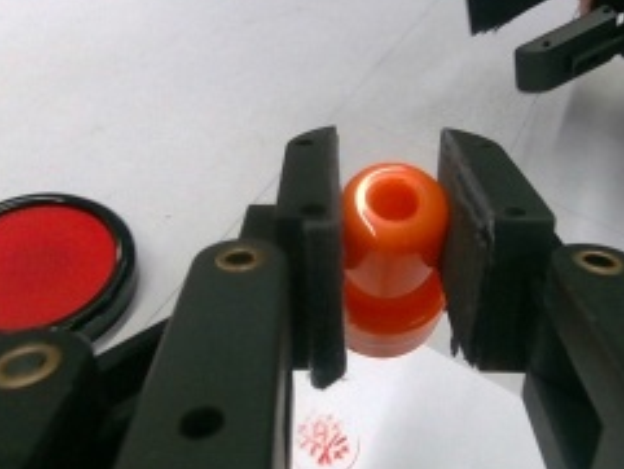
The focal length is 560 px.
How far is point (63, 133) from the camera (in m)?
0.26
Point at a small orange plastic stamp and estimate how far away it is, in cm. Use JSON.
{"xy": [392, 198], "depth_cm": 10.3}
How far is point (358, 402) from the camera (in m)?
0.19
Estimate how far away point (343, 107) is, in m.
0.30
